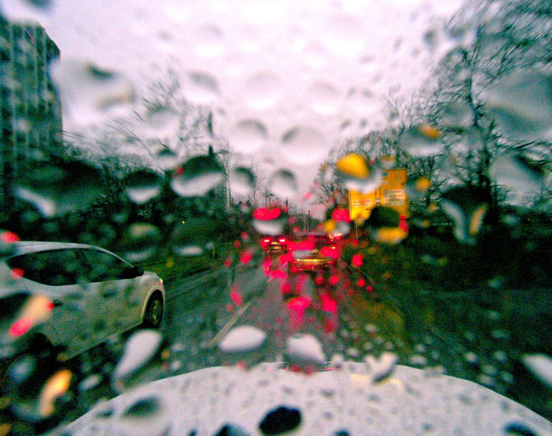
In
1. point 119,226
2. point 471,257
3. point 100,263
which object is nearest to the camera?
point 100,263

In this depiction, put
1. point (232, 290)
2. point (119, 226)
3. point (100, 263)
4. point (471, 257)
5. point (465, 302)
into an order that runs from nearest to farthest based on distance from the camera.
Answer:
point (100, 263)
point (465, 302)
point (232, 290)
point (471, 257)
point (119, 226)

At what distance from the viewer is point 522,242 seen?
79.5 ft

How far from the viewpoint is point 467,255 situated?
1498cm

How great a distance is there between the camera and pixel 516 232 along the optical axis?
2762cm

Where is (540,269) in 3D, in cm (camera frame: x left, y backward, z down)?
(-798, -955, 150)

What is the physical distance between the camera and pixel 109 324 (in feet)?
14.4

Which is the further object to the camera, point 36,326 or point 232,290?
point 232,290

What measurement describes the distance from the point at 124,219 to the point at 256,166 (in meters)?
38.2

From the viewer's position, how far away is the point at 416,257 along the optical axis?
15799 millimetres

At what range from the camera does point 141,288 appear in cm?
520

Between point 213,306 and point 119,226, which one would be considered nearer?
point 213,306

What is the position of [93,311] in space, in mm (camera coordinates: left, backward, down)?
(2120, -4097, 1083)

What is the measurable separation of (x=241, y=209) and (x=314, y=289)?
55.5m

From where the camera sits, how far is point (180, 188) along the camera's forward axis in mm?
36990

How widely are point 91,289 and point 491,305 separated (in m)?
6.72

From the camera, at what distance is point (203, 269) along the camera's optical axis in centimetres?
1514

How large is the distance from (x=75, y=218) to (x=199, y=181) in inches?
573

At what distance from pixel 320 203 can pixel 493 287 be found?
13342 mm

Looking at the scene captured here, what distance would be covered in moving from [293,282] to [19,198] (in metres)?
63.7

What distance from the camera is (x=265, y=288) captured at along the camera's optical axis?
11418 mm

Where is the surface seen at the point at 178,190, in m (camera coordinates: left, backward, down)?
(10.11, -36.63, -2.76)

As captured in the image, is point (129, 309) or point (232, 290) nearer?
point (129, 309)
